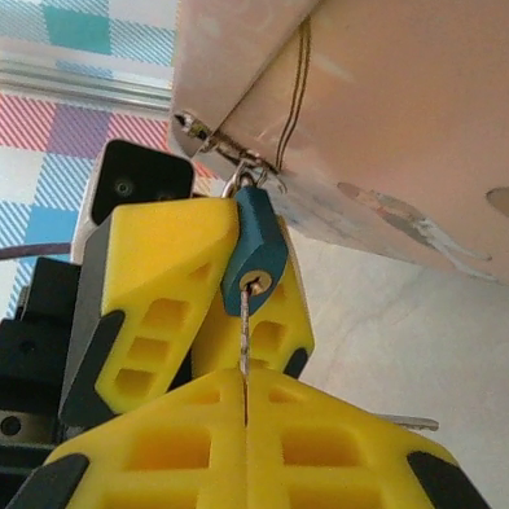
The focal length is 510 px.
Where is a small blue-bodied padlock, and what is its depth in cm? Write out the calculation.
Position in the image: (257, 264)
Edge pixels: (248, 311), (266, 192)
Apparent span = √((266 − 248)² + (311 − 192)²) = 120 px
Actual span ≈ 3.0 cm
Distance from the camera = focal length × actual span ÷ apparent span = 510 × 3.0 ÷ 120 = 12.8 cm
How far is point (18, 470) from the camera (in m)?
0.15
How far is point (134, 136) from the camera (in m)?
0.83
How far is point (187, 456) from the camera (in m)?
0.07
